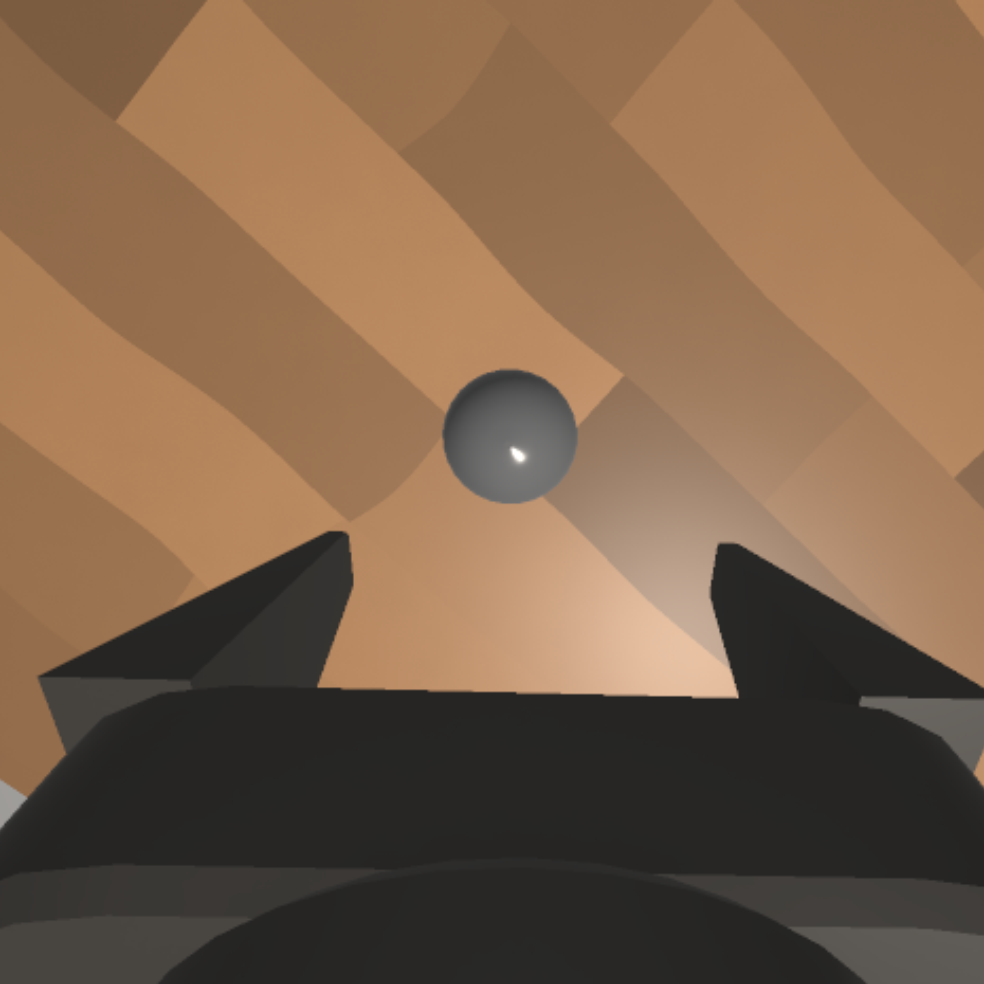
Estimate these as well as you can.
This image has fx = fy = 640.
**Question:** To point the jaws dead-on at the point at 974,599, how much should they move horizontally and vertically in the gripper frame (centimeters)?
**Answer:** 16.7 to the right, 5.6 down

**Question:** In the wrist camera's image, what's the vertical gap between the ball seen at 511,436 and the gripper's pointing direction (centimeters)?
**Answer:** 2.0 up

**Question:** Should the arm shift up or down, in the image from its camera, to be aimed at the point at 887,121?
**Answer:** up

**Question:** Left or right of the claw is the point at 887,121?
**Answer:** right

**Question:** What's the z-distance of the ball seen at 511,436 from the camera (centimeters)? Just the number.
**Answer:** 18.4

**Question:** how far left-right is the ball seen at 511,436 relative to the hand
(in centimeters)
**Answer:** 0.7 to the left

